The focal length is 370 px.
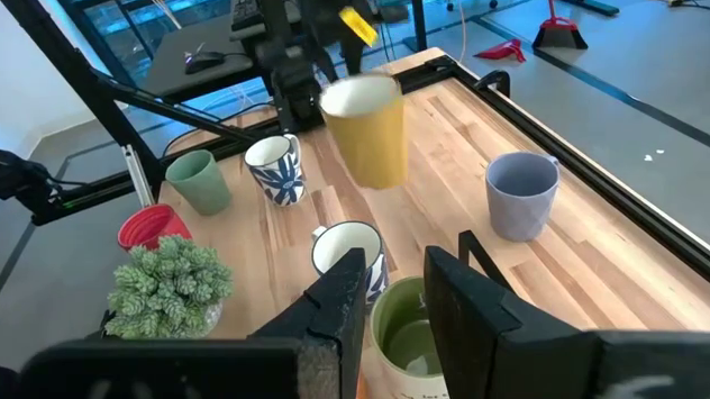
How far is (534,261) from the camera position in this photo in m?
0.484

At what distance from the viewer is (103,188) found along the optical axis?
83.2cm

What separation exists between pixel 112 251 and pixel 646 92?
316.4 centimetres

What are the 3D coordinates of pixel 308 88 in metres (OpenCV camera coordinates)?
(-0.103, -0.246, 0.810)

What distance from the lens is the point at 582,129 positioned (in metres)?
1.942

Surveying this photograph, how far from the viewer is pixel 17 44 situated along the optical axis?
114.62 inches

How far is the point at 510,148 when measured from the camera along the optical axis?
0.653m

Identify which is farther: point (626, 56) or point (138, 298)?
point (626, 56)

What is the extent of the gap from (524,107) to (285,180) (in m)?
2.005

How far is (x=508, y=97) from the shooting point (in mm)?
803

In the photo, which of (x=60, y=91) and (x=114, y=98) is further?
(x=60, y=91)

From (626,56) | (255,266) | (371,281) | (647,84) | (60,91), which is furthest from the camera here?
(60,91)

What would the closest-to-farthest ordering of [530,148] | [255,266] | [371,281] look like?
[371,281], [255,266], [530,148]

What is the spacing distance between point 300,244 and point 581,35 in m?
2.983

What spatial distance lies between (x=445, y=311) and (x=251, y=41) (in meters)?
1.094

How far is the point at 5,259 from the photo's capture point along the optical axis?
2.204 m

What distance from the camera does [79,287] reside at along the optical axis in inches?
75.21

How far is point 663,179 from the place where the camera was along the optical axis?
62.53 inches

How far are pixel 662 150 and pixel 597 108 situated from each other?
438 mm

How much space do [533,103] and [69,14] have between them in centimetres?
364.7

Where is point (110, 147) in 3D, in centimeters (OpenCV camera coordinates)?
(-198.4, -41.9, 297.5)

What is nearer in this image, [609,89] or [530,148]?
[530,148]

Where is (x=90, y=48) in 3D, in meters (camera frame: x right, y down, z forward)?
(-2.308, -1.312, 3.193)
